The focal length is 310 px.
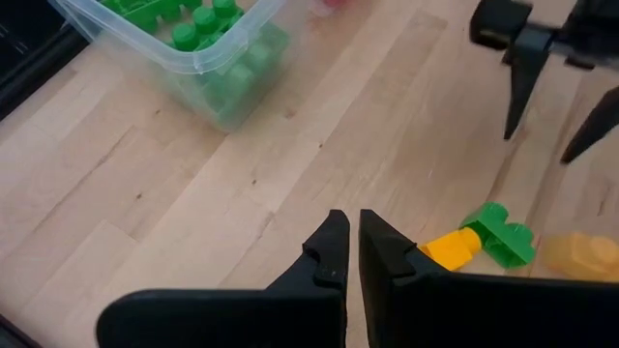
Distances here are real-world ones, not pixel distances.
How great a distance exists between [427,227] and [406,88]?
17.3 cm

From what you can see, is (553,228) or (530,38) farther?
(553,228)

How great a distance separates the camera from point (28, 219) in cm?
30.5

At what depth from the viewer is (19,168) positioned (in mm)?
320

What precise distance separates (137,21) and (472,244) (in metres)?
0.43

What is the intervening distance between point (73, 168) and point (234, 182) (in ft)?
0.55

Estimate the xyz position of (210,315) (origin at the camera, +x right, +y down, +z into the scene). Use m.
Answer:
(-0.013, 0.018, 0.041)

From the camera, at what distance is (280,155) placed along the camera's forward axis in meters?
0.34

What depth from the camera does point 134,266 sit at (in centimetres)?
29.8

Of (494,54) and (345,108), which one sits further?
(494,54)

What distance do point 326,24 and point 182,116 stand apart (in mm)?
219

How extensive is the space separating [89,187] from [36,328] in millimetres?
133

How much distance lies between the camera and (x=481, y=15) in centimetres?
25.5

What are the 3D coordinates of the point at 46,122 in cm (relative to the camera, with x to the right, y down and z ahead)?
(-28.9, -6.1, 33.8)

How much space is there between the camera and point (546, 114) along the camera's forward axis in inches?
15.52

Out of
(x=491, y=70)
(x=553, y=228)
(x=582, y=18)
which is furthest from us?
(x=491, y=70)

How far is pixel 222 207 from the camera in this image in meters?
0.32

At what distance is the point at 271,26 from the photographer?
0.28 m

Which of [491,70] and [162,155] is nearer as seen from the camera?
[162,155]

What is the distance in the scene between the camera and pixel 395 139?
1.189 feet

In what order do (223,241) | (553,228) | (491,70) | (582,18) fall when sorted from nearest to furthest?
(582,18), (223,241), (553,228), (491,70)

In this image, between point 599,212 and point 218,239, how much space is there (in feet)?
1.39

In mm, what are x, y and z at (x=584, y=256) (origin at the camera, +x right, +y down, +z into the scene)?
(253, 73, 288)
